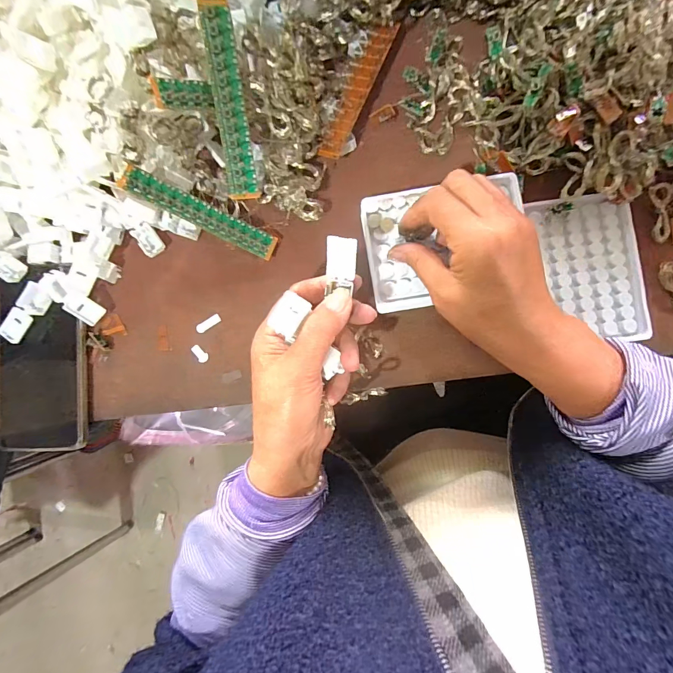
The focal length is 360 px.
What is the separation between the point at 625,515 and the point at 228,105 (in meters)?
0.373

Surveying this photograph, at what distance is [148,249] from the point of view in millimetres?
342

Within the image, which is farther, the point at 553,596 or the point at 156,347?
the point at 156,347

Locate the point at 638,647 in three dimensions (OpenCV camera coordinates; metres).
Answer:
(0.141, 0.145, 0.162)

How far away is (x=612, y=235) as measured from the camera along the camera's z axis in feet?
1.028

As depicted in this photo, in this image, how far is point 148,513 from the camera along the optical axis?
1.103 m

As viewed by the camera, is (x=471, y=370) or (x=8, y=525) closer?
(x=471, y=370)

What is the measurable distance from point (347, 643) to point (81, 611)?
1549 mm

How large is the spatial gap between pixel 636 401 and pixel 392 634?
20.5 cm

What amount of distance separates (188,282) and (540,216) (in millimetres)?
320

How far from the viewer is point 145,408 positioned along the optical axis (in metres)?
0.335

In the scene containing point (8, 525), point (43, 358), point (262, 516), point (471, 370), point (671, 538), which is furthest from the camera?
point (8, 525)

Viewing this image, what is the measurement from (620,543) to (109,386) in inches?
15.49

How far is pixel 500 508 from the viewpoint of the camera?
0.278 m

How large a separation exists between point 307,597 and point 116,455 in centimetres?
112.3

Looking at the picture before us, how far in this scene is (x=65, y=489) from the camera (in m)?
1.142

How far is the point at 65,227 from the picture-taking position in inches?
13.32

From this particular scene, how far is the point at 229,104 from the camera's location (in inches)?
10.91

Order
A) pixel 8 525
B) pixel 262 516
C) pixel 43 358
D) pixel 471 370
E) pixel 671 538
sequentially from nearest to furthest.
pixel 671 538 → pixel 262 516 → pixel 471 370 → pixel 43 358 → pixel 8 525

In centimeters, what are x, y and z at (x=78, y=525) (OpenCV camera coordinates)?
(-80.3, 59.0, 113.7)

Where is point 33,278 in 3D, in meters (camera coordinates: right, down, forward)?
(-0.267, -0.050, 0.330)

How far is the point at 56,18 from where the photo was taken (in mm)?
288

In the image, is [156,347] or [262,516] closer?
[262,516]
